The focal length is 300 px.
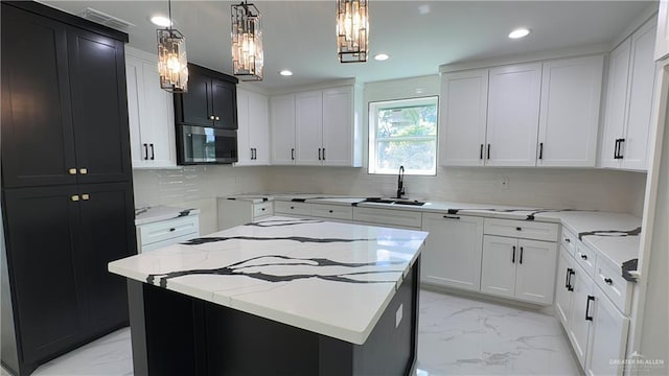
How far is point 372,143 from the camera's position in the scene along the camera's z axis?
415cm

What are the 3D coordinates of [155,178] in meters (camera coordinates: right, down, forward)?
(-1.96, -0.11, 3.29)

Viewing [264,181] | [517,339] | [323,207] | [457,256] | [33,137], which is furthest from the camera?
[264,181]

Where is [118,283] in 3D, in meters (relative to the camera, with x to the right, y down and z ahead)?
(-1.74, 0.77, 2.42)

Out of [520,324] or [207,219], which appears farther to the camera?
[207,219]

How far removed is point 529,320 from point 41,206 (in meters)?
3.90

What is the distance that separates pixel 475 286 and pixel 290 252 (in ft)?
7.42

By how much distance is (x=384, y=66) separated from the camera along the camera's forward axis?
10.7 feet

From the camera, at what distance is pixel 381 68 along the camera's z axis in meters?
3.35

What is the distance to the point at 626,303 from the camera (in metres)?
1.40

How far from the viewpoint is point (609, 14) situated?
6.80 ft

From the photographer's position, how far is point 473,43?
8.55ft

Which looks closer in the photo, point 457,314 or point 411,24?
point 411,24

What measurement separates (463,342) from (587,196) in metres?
1.98

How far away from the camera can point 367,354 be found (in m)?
1.17

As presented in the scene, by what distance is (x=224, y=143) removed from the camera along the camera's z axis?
369 cm

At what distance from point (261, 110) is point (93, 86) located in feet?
7.44

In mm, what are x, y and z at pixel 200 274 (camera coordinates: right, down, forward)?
(-575, 369, 1284)

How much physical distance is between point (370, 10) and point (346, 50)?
1061 millimetres

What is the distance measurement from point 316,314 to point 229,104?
3390 millimetres

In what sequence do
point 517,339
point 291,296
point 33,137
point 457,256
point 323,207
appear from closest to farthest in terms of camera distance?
point 291,296 → point 33,137 → point 517,339 → point 457,256 → point 323,207

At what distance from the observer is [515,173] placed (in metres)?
3.27

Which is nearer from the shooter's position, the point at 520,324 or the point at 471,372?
the point at 471,372
